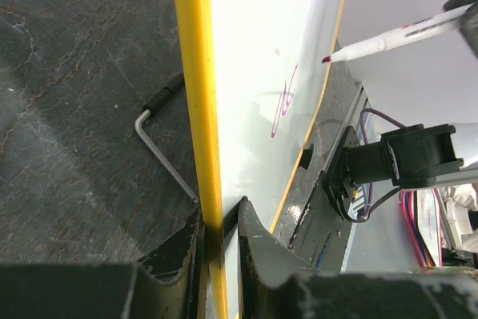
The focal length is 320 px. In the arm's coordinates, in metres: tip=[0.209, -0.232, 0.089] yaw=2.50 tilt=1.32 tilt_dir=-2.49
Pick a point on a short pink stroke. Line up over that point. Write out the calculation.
Short pink stroke: at (287, 95)
Spot straight below the gripper: (127, 228)
Gap right in the image ≈ 0.032 m
Gap up in the image ≈ 0.068 m
Image right, in the arm's axes = (cos(yaw), sin(yaw)) = (cos(2.50), sin(2.50)) = (-0.801, 0.598)
Image up, in the arm's axes = (-sin(yaw), cos(yaw)) = (-0.598, -0.801)
Move = gap right × image right + gap up × image up = 0.032 × (-0.801, 0.598) + 0.068 × (-0.598, -0.801) = (-0.066, -0.035) m
New position = tip + move = (0.209, -0.232) + (-0.066, -0.035) = (0.143, -0.267) m
Length of the move = √((-0.066)² + (-0.035)²) = 0.075 m
Lined up before the move (within 0.02 m)? 0.075 ≥ 0.02, so no
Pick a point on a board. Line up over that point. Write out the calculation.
Board: at (256, 34)
Spot straight below the gripper: (127, 228)
Gap right in the image ≈ -0.039 m (measured parallel to the ground, though from here the point appears right of the landing spot)
Gap up in the image ≈ 0.043 m
Image right, in the arm's axes = (cos(yaw), sin(yaw)) = (cos(2.50), sin(2.50)) = (-0.801, 0.598)
Image up, in the arm's axes = (-sin(yaw), cos(yaw)) = (-0.598, -0.801)
Move = gap right × image right + gap up × image up = -0.039 × (-0.801, 0.598) + 0.043 × (-0.598, -0.801) = (0.006, -0.058) m
New position = tip + move = (0.209, -0.232) + (0.006, -0.058) = (0.215, -0.290) m
Length of the move = √(0.006² + (-0.058)²) = 0.058 m
Lined up before the move (within 0.02 m)? 0.058 ≥ 0.02, so no
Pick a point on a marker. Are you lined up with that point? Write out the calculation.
Marker: at (444, 22)
Spot straight below the gripper: (127, 228)
Gap right in the image ≈ 0.066 m
Gap up in the image ≈ 0.093 m
Image right, in the arm's axes = (cos(yaw), sin(yaw)) = (cos(2.50), sin(2.50)) = (-0.801, 0.598)
Image up, in the arm's axes = (-sin(yaw), cos(yaw)) = (-0.598, -0.801)
Move = gap right × image right + gap up × image up = 0.066 × (-0.801, 0.598) + 0.093 × (-0.598, -0.801) = (-0.108, -0.035) m
New position = tip + move = (0.209, -0.232) + (-0.108, -0.035) = (0.101, -0.267) m
Length of the move = √((-0.108)² + (-0.035)²) = 0.114 m
Lined up (within 0.02 m)? 0.114 ≥ 0.02, so no
